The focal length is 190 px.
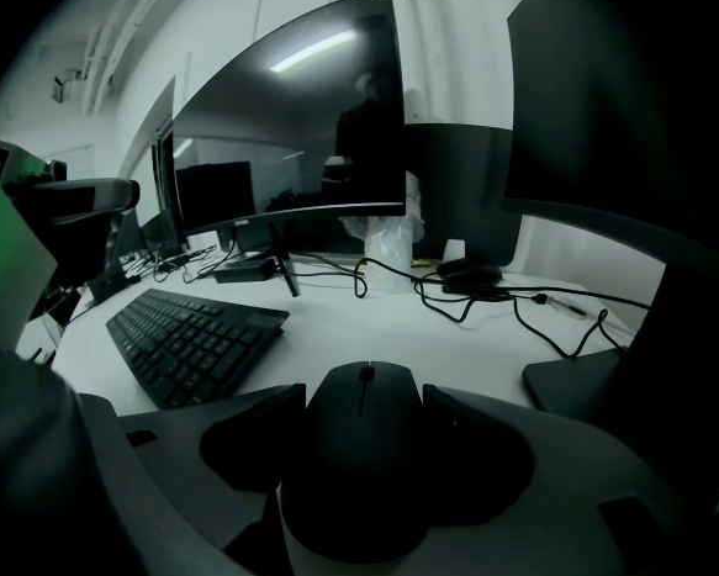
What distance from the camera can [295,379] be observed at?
0.14 m

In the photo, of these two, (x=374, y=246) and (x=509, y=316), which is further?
(x=374, y=246)

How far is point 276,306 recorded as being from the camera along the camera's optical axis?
0.796 feet

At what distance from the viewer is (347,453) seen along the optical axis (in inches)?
2.43

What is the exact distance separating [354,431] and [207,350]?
0.487ft

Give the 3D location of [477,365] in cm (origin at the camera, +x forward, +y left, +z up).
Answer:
(13.6, -10.2, -6.6)

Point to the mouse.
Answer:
(363, 470)

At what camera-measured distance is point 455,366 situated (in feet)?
0.45

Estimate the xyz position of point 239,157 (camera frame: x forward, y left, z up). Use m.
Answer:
(0.268, 0.217, 0.241)

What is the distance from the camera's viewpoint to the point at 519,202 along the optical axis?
0.552 ft

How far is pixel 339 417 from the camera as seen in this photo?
0.256 ft

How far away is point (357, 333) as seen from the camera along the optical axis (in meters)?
0.18

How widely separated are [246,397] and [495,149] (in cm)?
40.3

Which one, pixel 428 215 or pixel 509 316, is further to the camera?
pixel 428 215

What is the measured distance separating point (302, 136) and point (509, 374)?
0.37 m

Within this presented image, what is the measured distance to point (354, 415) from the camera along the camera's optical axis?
0.257 feet

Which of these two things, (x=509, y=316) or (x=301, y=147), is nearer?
(x=509, y=316)

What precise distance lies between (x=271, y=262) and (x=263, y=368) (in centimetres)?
25.7
